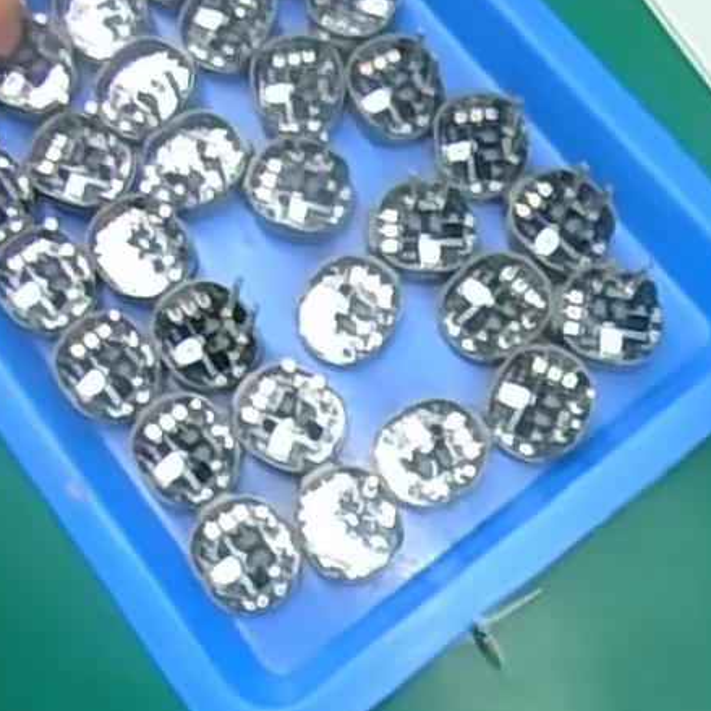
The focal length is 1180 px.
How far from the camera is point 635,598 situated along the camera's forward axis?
0.319m

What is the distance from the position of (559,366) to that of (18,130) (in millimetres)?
158

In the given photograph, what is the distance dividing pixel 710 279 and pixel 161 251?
0.463 feet

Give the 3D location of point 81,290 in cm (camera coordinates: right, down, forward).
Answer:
(-7.1, -1.7, 30.5)

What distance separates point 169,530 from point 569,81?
0.152m

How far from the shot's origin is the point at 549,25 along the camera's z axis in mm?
303

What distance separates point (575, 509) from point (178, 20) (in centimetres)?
16.9

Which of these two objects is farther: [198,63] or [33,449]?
[198,63]

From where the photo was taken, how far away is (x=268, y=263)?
310 millimetres

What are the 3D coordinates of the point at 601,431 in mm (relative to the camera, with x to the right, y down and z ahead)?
(62, 19, 302)

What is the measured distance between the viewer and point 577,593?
31.8cm

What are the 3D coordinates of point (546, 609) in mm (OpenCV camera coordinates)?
(50, 66, 316)

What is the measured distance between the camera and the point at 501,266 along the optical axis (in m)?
0.303

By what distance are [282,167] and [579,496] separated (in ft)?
0.372

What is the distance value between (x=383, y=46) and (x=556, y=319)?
0.287 ft

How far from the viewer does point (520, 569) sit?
0.281 m

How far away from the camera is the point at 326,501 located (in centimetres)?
29.4

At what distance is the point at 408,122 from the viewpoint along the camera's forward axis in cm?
31.5

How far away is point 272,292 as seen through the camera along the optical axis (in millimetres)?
307
